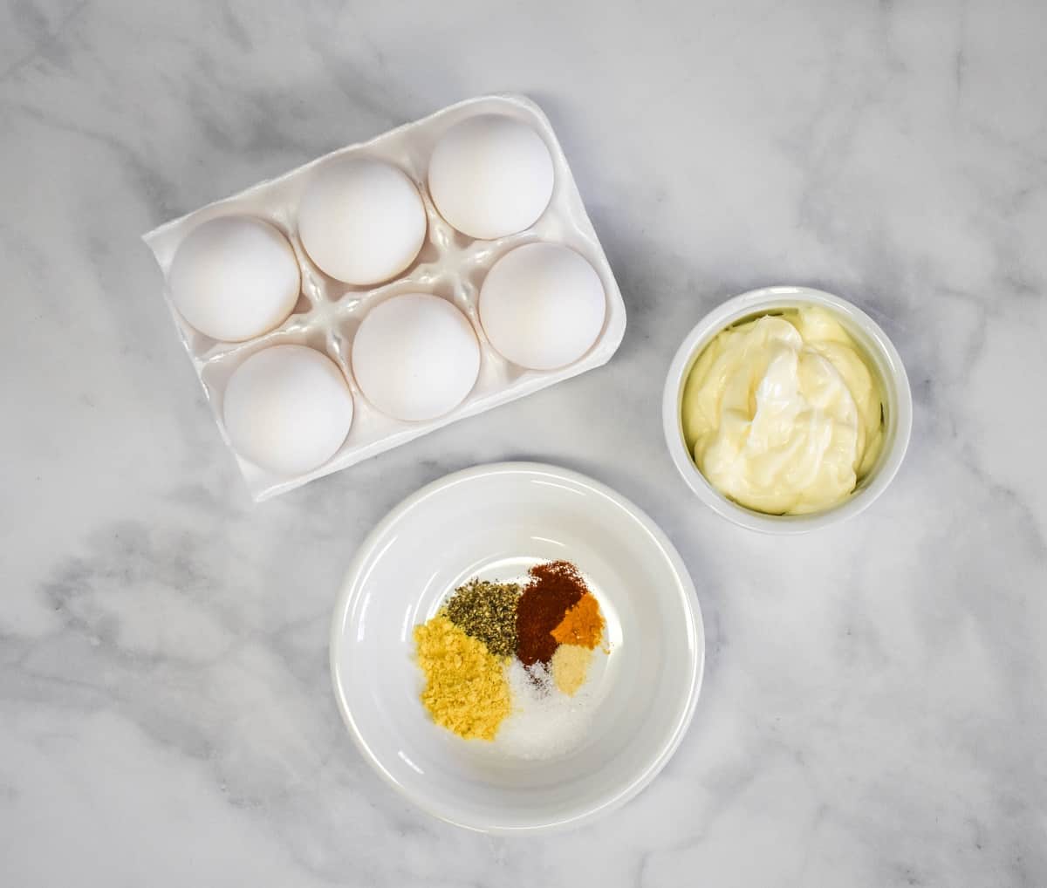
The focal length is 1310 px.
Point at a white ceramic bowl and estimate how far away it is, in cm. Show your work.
Pixel: (503, 548)
Endpoints: (344, 589), (695, 699)
Size in pixels = √((695 - 344)² + (699 - 589)²) = 368 px
Physical size ≈ 13.5 cm
Distance from the camera = focal length × physical size / size in pixels = 1310 × 13.5 / 368 = 48.1 cm
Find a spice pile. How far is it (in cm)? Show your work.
Pixel: (513, 659)
Endpoints: (452, 729), (582, 578)
Size in pixels = √((582 - 452)² + (729 - 578)²) = 199 px
Physical size ≈ 7.4 cm
Distance from the camera = focal length × physical size / size in pixels = 1310 × 7.4 / 199 = 48.7 cm
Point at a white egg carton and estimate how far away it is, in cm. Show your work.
Pixel: (425, 275)
Endpoints: (195, 362), (585, 215)
Size in pixels = √((585 - 195)² + (362 - 215)²) = 417 px
Physical size ≈ 14.3 cm
Distance from the camera = focal length × physical size / size in pixels = 1310 × 14.3 / 417 = 44.9 cm
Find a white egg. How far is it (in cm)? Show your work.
Pixel: (235, 277)
Endpoints: (167, 283), (299, 273)
Size in pixels = √((299 - 167)² + (283 - 273)²) = 132 px
Physical size ≈ 4.3 cm
Distance from the camera = focal length × physical size / size in pixels = 1310 × 4.3 / 132 = 42.7 cm
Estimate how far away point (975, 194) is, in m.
0.489
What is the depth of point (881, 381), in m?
0.458
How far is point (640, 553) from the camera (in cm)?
47.3
